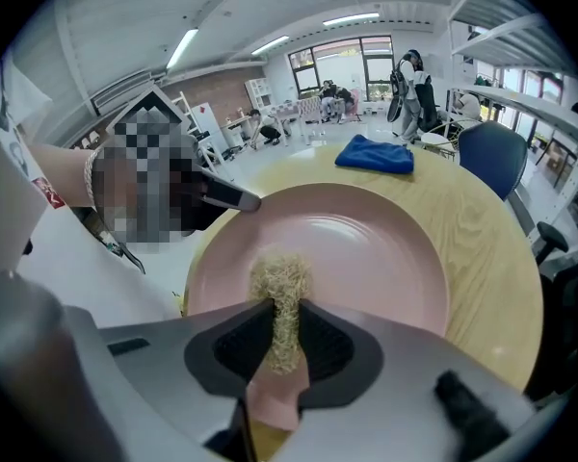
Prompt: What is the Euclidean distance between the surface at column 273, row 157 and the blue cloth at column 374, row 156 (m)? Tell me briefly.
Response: 2.559 meters

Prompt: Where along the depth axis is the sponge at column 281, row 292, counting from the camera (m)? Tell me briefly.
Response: I'd estimate 0.106 meters.

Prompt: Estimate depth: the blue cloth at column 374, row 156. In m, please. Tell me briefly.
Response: It's about 0.249 meters away.

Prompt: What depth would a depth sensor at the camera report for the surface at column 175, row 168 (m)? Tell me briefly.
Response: Estimated at 0.111 meters.

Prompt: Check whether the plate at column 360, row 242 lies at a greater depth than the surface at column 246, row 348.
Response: Yep.

